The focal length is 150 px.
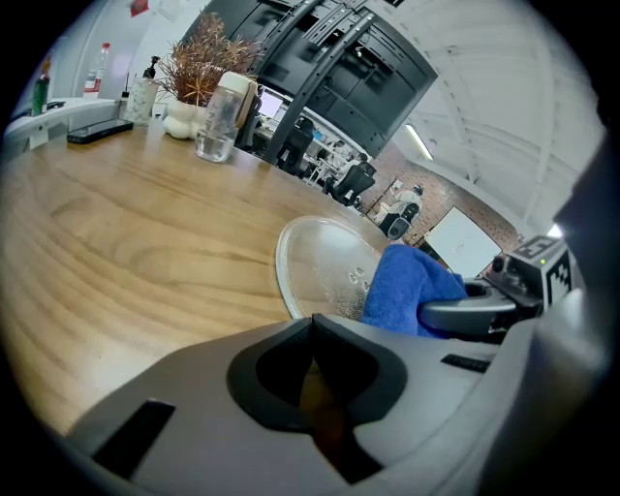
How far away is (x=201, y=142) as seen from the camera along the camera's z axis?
0.193 m

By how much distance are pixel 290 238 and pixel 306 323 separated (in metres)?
0.107

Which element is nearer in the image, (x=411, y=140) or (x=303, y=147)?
(x=303, y=147)

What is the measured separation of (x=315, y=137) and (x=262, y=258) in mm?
3295

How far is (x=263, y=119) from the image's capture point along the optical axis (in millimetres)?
1781

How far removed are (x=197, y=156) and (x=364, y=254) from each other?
377 millimetres

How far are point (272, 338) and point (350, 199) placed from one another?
261.5 centimetres

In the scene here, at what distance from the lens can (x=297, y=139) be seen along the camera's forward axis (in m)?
1.687

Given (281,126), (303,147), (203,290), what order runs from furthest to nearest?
(303,147) → (281,126) → (203,290)

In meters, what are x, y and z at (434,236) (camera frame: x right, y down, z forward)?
(2.344, -0.184, 2.306)

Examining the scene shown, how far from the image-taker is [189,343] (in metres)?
0.062

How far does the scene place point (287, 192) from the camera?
0.310 metres

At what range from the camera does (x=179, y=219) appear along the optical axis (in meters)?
0.113

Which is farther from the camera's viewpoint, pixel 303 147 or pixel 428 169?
pixel 428 169

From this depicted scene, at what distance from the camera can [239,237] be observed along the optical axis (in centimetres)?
14.4

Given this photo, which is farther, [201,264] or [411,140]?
[411,140]

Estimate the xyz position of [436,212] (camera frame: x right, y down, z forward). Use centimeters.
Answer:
(301.2, -81.8, 285.2)

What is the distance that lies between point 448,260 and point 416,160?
323.3cm

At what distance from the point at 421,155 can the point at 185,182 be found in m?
5.246

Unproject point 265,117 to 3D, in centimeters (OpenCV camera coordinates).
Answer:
(-71.9, -204.1, 181.5)

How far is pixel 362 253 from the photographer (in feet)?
0.918

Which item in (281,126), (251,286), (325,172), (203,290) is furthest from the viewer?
(325,172)

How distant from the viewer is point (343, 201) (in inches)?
96.58
